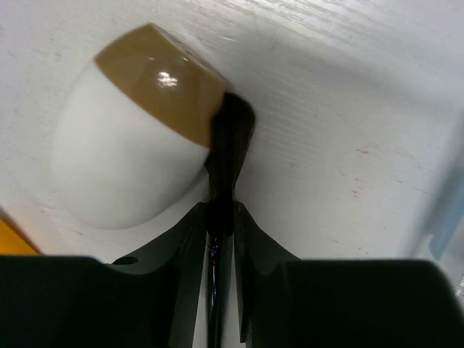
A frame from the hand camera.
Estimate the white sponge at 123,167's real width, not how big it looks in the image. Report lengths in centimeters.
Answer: 6.2
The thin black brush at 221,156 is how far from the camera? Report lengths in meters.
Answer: 0.124
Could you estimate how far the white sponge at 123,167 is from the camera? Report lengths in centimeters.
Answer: 11.7
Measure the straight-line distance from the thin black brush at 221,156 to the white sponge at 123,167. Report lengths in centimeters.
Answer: 4.1
